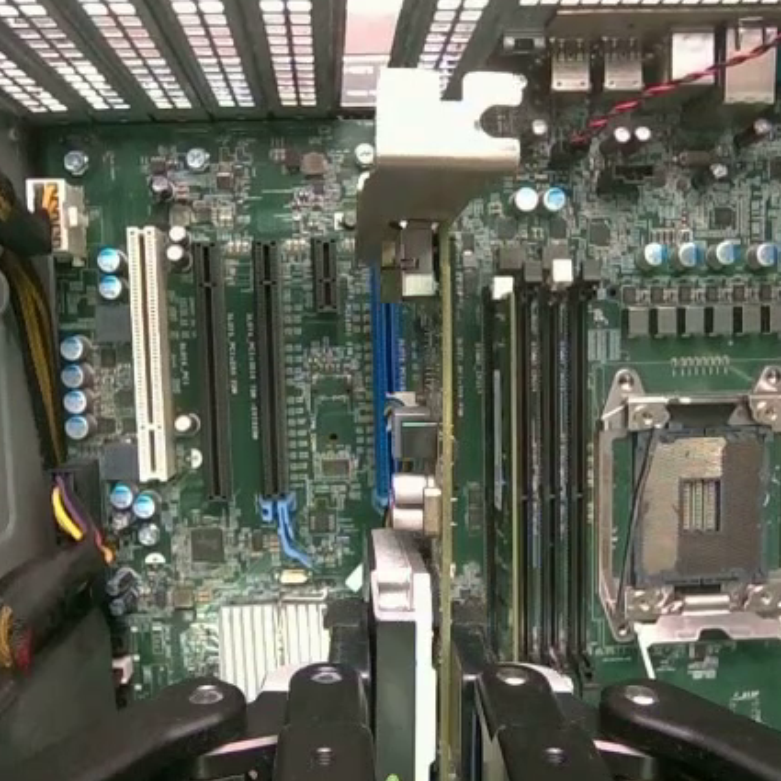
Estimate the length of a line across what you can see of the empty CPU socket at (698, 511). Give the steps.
Actual size ≈ 8.1 cm
Edge pixels: (696, 392), (701, 609)
Size in pixels = √((701 - 696)² + (609 - 392)²) = 217 px
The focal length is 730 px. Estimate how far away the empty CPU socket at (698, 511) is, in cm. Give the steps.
Distance = focal length × actual size / size in pixels = 730 × 8.1 / 217 = 27.2 cm
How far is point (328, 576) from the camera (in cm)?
26.6
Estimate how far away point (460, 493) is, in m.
0.266
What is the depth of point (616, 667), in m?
0.274
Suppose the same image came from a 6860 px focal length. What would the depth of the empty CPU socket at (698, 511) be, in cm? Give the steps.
Distance = focal length × actual size / size in pixels = 6860 × 8.1 / 217 = 256.1 cm
